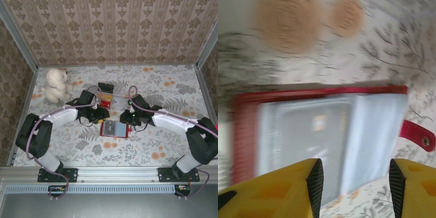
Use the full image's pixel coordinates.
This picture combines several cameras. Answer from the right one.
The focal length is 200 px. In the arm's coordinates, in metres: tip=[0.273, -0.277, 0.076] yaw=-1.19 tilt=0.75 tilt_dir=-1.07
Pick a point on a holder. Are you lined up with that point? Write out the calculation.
Holder: at (244, 134)
Going straight down, the gripper lands at: (300, 126)
Error right in the image ≈ -0.030 m
Error up in the image ≈ 0.002 m
Image right, in the arm's axes = (cos(yaw), sin(yaw)) = (cos(-1.19), sin(-1.19)) = (0.372, -0.928)
Image up, in the arm's axes = (-sin(yaw), cos(yaw)) = (0.928, 0.372)
Move = error right · image right + error up · image up = -0.030 · (0.372, -0.928) + 0.002 · (0.928, 0.372) = (-0.009, 0.029) m
Goal = tip + move = (0.273, -0.277) + (-0.009, 0.029) = (0.264, -0.248) m
Length of the move = √((-0.009)² + 0.029²) = 0.030 m
Lined up (within 0.02 m)? 0.030 ≥ 0.02, so no
